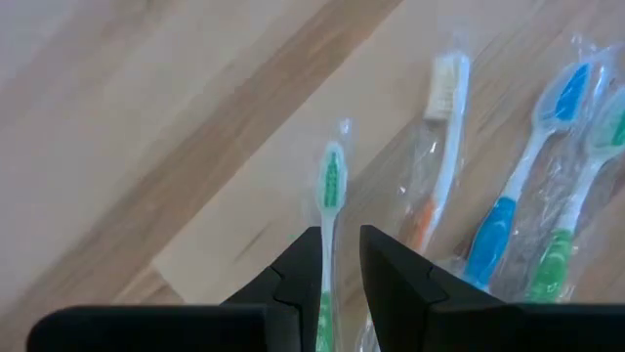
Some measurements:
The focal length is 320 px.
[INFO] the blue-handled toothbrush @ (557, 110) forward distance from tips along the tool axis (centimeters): 3.7
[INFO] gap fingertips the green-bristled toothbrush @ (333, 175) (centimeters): 4.0
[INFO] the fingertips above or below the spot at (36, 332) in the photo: above
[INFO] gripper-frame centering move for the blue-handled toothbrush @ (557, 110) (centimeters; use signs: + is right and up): [+9.1, +3.7]
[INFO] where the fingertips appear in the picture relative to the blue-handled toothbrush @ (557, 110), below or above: below
